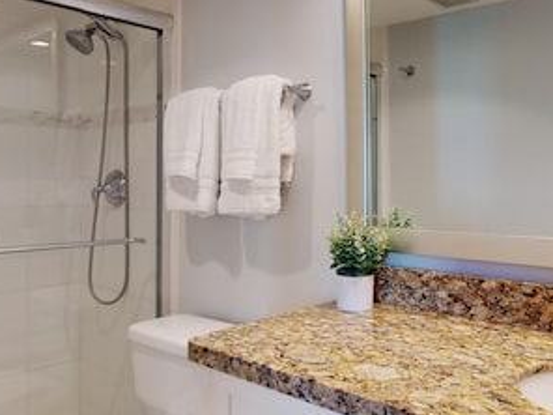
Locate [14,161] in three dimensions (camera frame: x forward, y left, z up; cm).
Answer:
(227, 100, 18)

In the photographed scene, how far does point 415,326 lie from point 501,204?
354 mm

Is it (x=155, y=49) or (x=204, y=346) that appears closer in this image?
(x=204, y=346)

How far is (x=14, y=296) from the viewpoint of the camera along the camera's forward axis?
7.62ft

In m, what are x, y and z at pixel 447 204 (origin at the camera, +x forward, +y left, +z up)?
(1.40, -0.45, 0.01)

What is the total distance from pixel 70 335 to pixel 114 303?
0.26 meters

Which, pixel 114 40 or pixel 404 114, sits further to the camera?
pixel 114 40

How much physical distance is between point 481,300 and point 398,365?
15.6 inches

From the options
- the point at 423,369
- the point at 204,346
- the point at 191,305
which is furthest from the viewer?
the point at 191,305

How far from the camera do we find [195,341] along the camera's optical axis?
1.18m

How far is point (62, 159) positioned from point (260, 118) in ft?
3.51

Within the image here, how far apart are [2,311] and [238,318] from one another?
997mm

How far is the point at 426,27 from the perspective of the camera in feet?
4.69

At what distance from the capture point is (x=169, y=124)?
191cm

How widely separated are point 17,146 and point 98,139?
29 centimetres

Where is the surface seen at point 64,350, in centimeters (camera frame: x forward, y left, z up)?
(246, 87, -59)

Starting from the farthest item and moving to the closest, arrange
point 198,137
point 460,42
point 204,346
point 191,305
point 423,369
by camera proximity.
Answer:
point 191,305, point 198,137, point 460,42, point 204,346, point 423,369

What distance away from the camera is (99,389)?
2427 mm

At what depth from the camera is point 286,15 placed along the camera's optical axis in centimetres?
173

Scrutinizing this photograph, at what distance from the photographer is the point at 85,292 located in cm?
243

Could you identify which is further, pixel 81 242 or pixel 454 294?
pixel 81 242

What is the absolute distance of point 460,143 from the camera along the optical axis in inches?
54.4

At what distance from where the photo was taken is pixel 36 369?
241 centimetres
